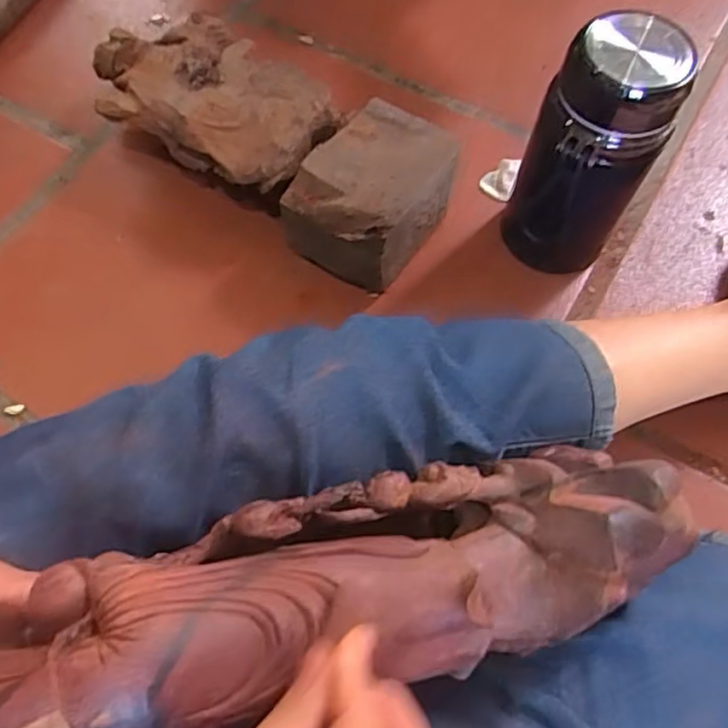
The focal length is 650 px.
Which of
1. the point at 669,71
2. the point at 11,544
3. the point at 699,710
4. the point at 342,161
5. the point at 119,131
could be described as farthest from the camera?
the point at 119,131

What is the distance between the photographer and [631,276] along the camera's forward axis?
618 mm

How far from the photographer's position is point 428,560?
0.305 meters

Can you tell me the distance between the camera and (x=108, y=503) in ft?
1.073

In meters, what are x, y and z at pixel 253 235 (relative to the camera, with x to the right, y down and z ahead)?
(-0.107, -0.125, 0.629)

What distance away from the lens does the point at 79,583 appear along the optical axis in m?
0.269

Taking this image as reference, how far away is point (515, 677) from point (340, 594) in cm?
13.7

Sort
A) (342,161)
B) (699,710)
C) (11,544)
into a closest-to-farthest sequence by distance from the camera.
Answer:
(11,544) < (699,710) < (342,161)

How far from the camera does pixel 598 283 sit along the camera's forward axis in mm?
616

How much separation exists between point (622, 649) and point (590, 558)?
0.323 ft

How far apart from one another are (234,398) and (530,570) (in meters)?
0.175

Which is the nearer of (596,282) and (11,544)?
(11,544)

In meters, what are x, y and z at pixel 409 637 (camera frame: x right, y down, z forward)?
(0.020, 0.121, 0.291)

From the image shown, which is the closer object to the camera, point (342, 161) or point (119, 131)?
point (342, 161)

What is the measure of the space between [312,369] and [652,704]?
259 mm

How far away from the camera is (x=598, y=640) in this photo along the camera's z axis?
0.377m

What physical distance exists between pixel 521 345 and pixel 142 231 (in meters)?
0.404

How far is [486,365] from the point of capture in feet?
1.361

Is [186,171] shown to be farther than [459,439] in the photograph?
Yes

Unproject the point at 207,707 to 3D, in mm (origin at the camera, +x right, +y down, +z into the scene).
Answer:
(-62, 135, 258)

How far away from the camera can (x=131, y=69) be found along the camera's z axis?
2.016 ft

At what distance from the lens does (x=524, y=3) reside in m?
0.737

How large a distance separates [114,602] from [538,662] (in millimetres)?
236
